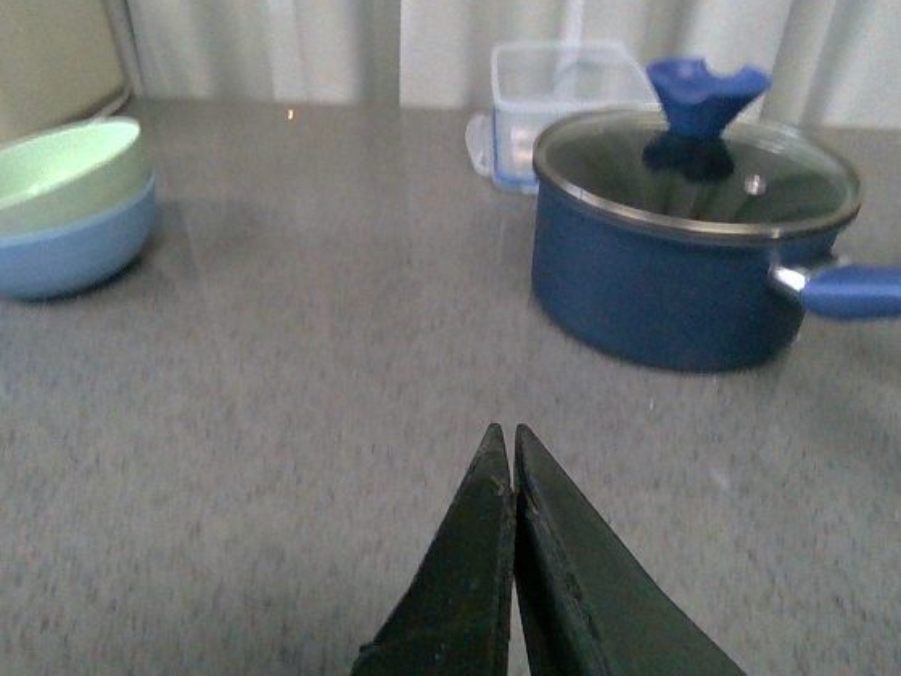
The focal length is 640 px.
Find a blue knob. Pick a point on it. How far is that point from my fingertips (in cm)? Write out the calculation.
Where the fingertips would meet: at (488, 441), depth ≈ 10.0 cm
Blue knob: at (700, 100), depth ≈ 31.3 cm
Ahead = object depth − fingertip depth = 31.3 − 10.0 = 21.3 cm
Right of the fingertips ≈ 12.1 cm
Down from the fingertips ≈ -11.9 cm
Straight-line distance = √(ahead² + right² + down²) = √(21.3² + 12.1² + (-11.9)²) = 27.2 cm
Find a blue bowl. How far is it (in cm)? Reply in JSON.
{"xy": [49, 264], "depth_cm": 36.2}
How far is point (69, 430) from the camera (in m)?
0.30
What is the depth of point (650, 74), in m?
0.33
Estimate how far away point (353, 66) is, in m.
0.72
